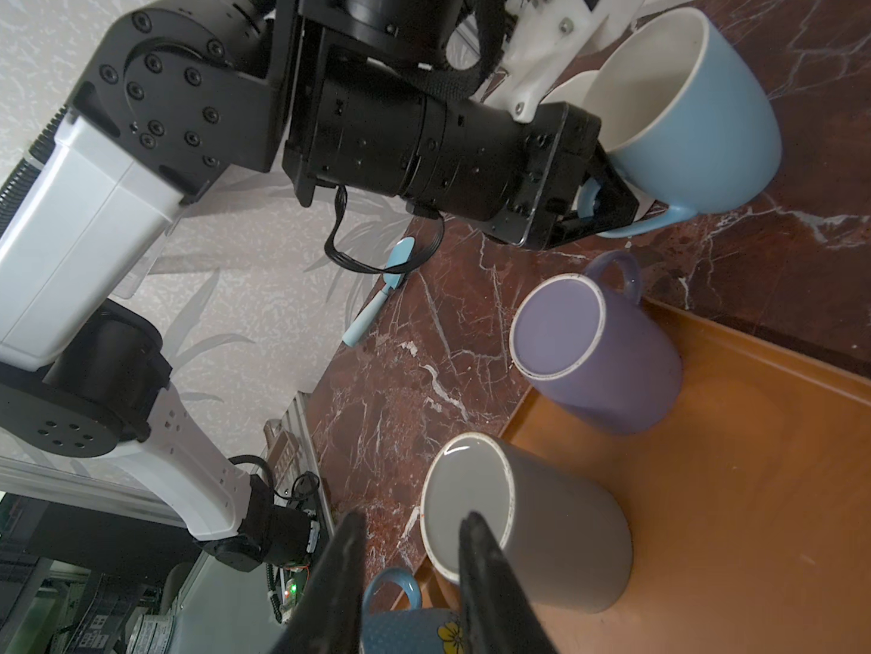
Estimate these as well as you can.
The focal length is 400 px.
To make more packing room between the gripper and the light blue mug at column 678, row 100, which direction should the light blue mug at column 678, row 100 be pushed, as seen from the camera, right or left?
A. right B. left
A.
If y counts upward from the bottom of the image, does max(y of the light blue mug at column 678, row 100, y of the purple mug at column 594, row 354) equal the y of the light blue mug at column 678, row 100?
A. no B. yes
B.
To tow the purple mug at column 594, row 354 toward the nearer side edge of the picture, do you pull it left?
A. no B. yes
A.
